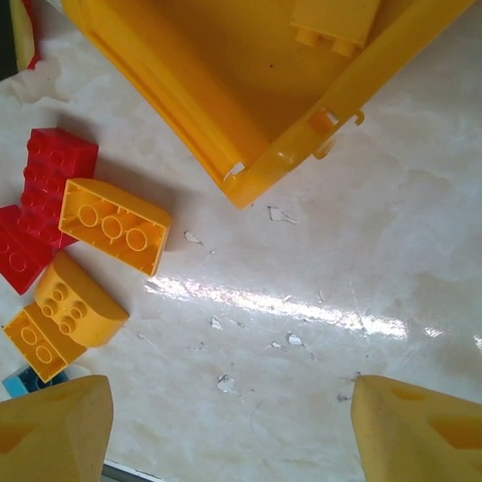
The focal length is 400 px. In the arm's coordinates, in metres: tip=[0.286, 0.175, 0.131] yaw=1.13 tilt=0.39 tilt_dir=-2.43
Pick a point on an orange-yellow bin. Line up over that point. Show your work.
Orange-yellow bin: pixel (210, 60)
Spot straight below the gripper: (315, 249)
Error right in the image ≈ -0.054 m
Error up in the image ≈ 0.092 m
Image right, in the arm's axes = (cos(yaw), sin(yaw)) = (cos(1.13), sin(1.13)) = (0.427, 0.904)
Image up, in the arm's axes = (-sin(yaw), cos(yaw)) = (-0.904, 0.427)
Move = error right × image right + error up × image up = -0.054 × (0.427, 0.904) + 0.092 × (-0.904, 0.427) = (-0.106, -0.010) m
Goal = tip + move = (0.286, 0.175) + (-0.106, -0.010) = (0.180, 0.165) m
Distance to move = √((-0.106)² + (-0.010)²) = 0.106 m
Lined up to begin with (within 0.02 m)? 0.106 ≥ 0.02, so no
